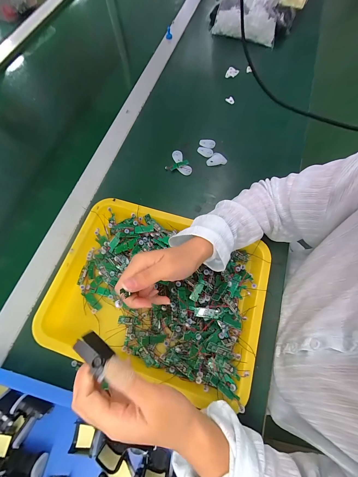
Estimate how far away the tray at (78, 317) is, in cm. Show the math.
Edge pixels: (37, 309), (253, 379)
Real size: about 37.1 cm
Apparent size = sqrt((253 - 37)^2 + (379 - 309)^2) = 227 px
Focal length: about 200 px
Depth = focal length * real size / apparent size = 200 * 37.1 / 227 = 32.7 cm
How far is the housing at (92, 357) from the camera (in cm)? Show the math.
Edge pixels: (75, 342), (102, 379)
Real size: about 4.4 cm
Apparent size = sqrt((102 - 75)^2 + (379 - 342)^2) = 46 px
Depth = focal length * real size / apparent size = 200 * 4.4 / 46 = 19.1 cm
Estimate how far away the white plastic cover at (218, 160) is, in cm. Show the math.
Edge pixels: (206, 163), (227, 160)
Real size: about 4.7 cm
Apparent size = sqrt((227 - 206)^2 + (163 - 160)^2) = 21 px
Depth = focal length * real size / apparent size = 200 * 4.7 / 21 = 44.8 cm
